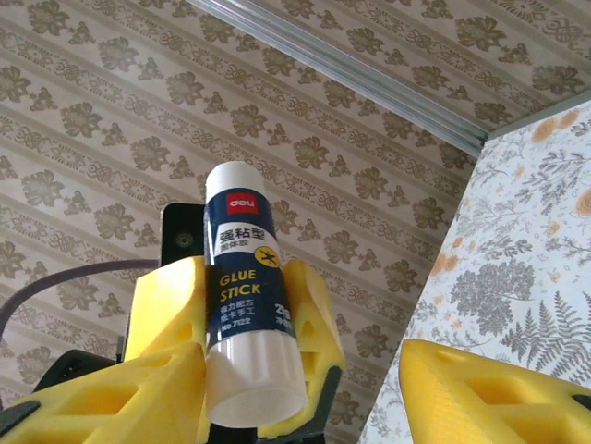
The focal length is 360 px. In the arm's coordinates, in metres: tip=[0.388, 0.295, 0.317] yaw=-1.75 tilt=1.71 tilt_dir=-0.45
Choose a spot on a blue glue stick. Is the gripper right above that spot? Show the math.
Blue glue stick: at (242, 277)
Where the gripper would land: (302, 359)
Offset right in the picture ≈ 0.010 m (measured parallel to the ground, though from here the point appears left of the landing spot)
Offset up in the picture ≈ 0.009 m
Picture right, in the arm's axes = (cos(yaw), sin(yaw)) = (cos(-1.75), sin(-1.75)) = (-0.178, -0.984)
Picture up, in the arm's axes = (-sin(yaw), cos(yaw)) = (0.984, -0.178)
Move = offset right × picture right + offset up × picture up = 0.010 × (-0.178, -0.984) + 0.009 × (0.984, -0.178) = (0.007, -0.011) m
Goal = tip + move = (0.388, 0.295) + (0.007, -0.011) = (0.395, 0.284) m
Length of the move = √(0.007² + (-0.011)²) = 0.013 m
Lined up (within 0.02 m)? 0.013 < 0.02, so yes
